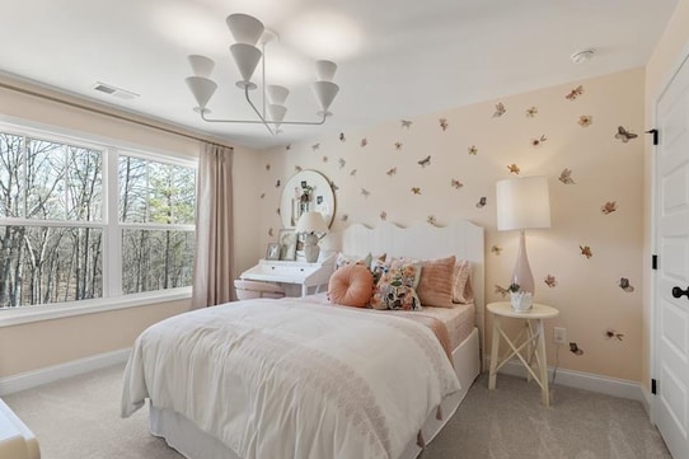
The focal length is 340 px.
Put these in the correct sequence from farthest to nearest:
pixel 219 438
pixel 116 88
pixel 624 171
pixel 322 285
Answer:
pixel 322 285, pixel 116 88, pixel 624 171, pixel 219 438

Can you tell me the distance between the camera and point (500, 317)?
2.67 metres

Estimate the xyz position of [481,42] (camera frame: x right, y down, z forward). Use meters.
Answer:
(0.85, -1.15, 2.10)

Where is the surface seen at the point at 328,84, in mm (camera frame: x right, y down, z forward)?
(-86, -862, 2084)

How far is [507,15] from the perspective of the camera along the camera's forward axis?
1840 mm

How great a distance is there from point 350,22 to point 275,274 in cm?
268

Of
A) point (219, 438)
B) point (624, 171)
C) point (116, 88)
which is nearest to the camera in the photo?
point (219, 438)

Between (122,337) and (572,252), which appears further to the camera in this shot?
(122,337)

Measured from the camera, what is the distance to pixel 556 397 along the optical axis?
7.59 feet

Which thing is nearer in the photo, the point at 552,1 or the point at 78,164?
the point at 552,1

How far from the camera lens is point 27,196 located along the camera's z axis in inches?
118

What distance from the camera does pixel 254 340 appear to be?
63.7 inches

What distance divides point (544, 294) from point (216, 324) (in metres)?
2.43

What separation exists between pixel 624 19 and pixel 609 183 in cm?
107

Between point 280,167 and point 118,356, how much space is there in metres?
2.66

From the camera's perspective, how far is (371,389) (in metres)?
1.29

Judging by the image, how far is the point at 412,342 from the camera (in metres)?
1.70

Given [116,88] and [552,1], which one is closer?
[552,1]

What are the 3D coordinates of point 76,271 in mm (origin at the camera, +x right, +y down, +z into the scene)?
(-2387, 385, 3217)

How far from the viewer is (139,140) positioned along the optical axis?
3563 mm

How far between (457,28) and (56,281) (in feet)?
12.1

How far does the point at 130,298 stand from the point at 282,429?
9.52ft

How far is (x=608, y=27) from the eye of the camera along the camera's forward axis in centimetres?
191
